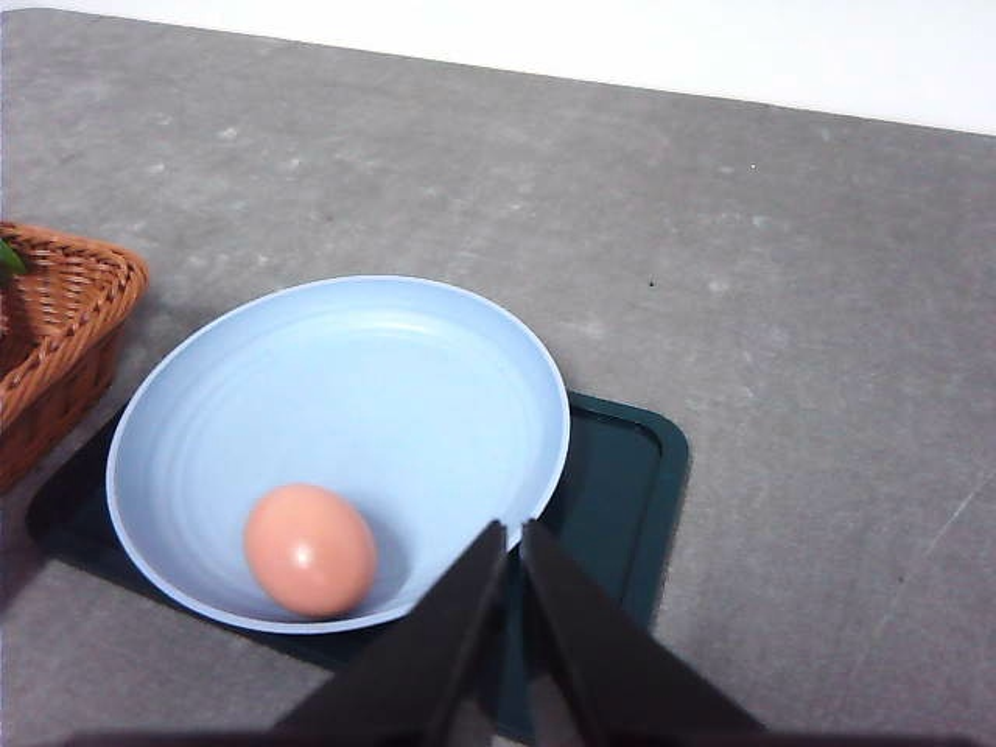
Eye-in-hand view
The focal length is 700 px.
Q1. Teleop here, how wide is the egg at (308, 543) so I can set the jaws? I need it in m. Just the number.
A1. 0.055

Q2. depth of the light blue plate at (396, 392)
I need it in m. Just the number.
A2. 0.357

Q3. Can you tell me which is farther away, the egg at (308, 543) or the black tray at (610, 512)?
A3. black tray

